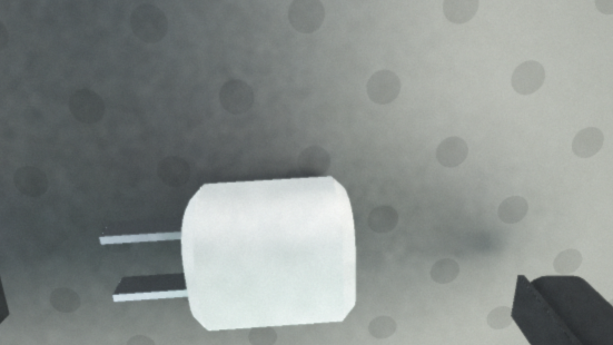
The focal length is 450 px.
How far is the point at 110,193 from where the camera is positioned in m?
0.097

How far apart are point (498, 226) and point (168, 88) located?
7.9 centimetres

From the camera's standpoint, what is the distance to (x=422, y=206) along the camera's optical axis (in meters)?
0.102

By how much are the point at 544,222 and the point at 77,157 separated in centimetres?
10.4

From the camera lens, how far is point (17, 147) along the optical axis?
0.303ft

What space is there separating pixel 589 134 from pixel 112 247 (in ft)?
0.352

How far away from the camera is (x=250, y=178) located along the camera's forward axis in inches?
3.84

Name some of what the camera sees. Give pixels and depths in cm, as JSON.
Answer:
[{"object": "plug", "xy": [254, 254], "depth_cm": 7.7}]

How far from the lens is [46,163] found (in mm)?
94

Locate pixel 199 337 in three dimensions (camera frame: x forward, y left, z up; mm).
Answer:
(111, 26, -40)

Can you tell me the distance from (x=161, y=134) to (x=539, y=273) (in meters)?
0.093

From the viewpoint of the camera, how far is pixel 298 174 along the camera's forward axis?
9.8 cm

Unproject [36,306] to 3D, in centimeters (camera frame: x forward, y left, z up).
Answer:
(10.6, 6.3, -3.1)

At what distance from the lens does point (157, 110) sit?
91 mm

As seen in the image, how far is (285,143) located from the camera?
0.095 metres
